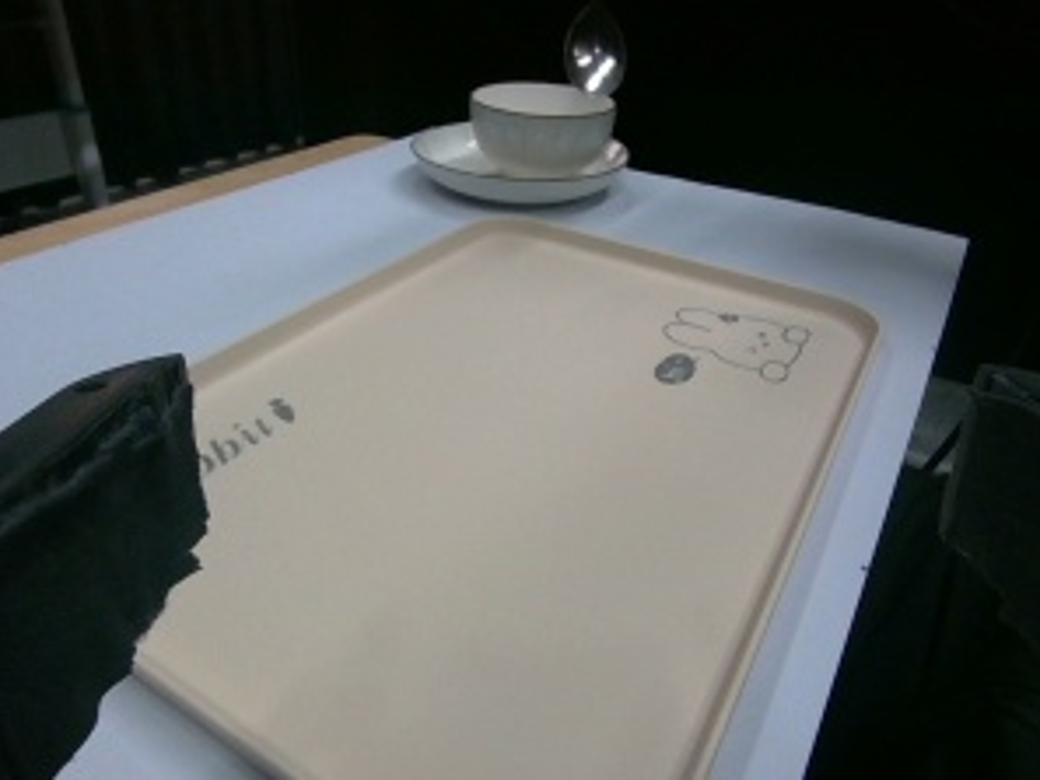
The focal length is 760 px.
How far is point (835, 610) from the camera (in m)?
0.26
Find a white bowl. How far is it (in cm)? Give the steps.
Location: (541, 124)
Endpoints: (474, 127), (611, 127)
Size in pixels = 611 − 474 = 137 px
Physical size ≈ 10.3 cm
Distance = focal length × physical size ÷ size in pixels = 760 × 10.3 ÷ 137 = 57.1 cm
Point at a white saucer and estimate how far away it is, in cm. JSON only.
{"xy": [456, 166], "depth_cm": 61.3}
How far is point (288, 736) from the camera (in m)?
0.21
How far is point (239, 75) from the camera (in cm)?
215.0
